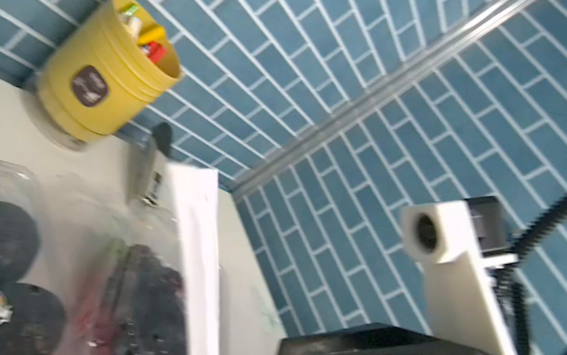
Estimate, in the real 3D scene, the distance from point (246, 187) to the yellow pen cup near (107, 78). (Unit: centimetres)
54.9 cm.
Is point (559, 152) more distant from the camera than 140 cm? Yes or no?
No.
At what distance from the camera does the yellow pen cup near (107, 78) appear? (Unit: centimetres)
45.5 cm.
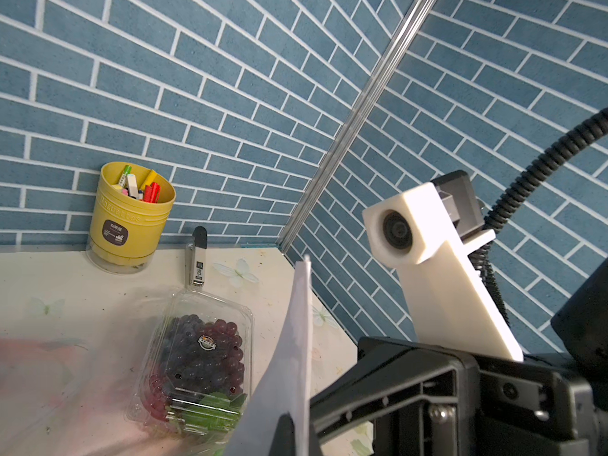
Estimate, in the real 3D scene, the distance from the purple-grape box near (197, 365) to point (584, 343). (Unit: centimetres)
37.9 cm.
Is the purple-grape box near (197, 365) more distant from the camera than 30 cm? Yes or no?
Yes.
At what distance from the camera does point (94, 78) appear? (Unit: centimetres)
42.1 cm.
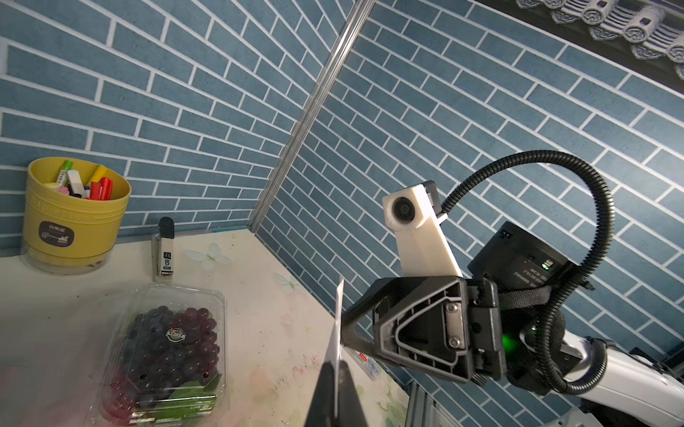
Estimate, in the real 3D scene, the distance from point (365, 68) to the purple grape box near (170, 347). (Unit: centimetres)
77.5 cm.
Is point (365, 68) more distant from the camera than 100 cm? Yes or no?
No.
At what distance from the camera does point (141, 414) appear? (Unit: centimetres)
28.7 cm.
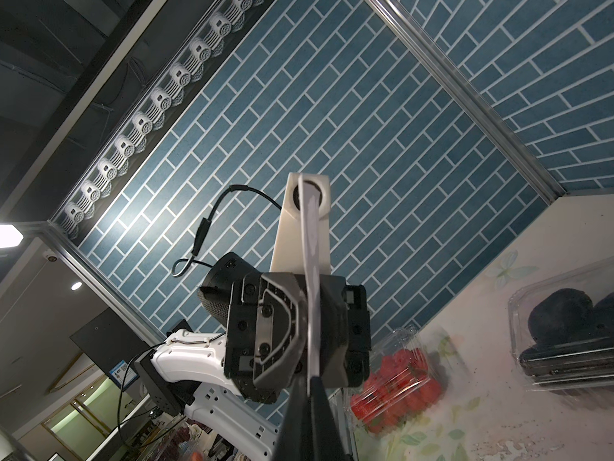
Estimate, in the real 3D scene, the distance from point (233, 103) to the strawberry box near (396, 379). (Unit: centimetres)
71.9 cm.
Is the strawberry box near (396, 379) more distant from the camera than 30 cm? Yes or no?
Yes.
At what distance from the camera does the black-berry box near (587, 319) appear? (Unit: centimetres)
32.8 cm.
